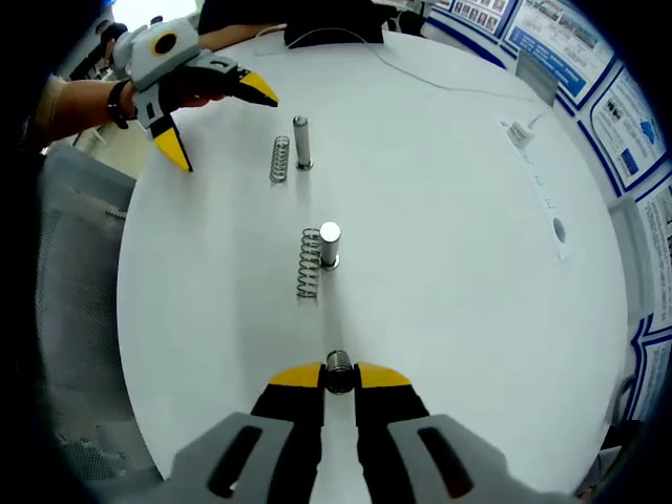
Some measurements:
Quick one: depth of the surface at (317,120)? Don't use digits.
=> nine inches
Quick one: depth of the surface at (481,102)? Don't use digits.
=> eleven inches
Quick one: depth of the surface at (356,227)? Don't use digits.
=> seven inches
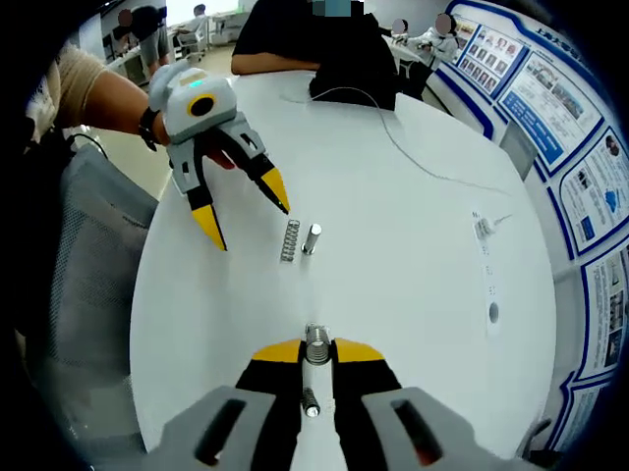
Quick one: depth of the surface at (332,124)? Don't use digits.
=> fifteen inches
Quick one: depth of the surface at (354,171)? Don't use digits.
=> thirteen inches
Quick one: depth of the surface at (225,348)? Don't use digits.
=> eight inches
